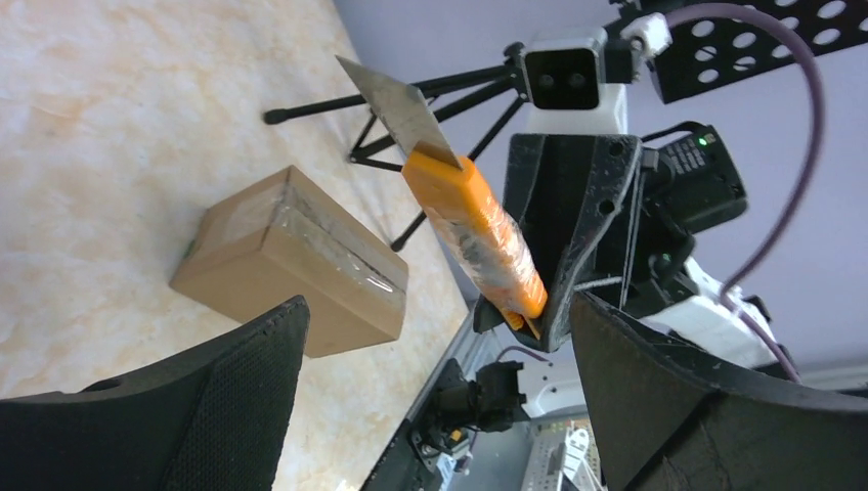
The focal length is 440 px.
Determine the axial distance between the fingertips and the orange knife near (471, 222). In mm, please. 9 mm more.
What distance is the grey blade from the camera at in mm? 102 mm from the camera.
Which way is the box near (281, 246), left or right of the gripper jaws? Left, I think.
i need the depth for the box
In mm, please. Approximately 343 mm.
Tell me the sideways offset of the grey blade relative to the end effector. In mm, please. For the grey blade: 10 mm to the left.
